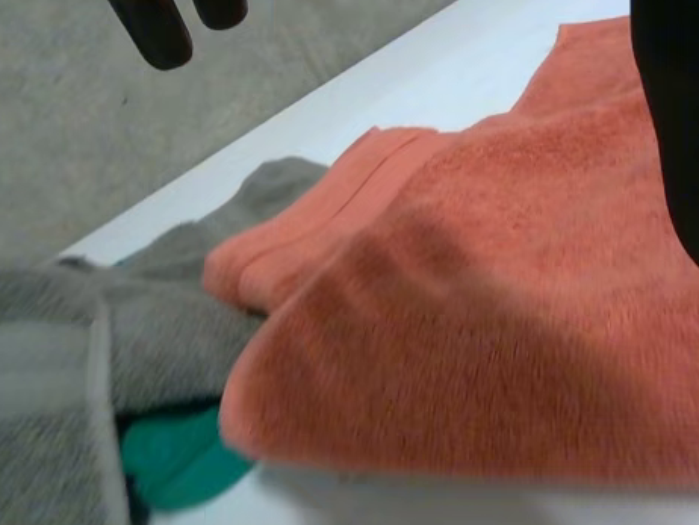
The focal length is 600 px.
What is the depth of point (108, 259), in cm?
56.6
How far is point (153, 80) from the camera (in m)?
0.641
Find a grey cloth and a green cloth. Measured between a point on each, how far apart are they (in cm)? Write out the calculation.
Grey cloth: pixel (32, 353), depth ≈ 22.7 cm
Green cloth: pixel (177, 465), depth ≈ 23.0 cm
Gap in the image plane ≈ 7.1 cm
Depth gap = 23.0 − 22.7 = 0.3 cm
Total distance = √(gap in the image plane² + depth gap²) = √(7.1² + 0.3²) = 7.1 cm
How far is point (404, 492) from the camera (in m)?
0.204
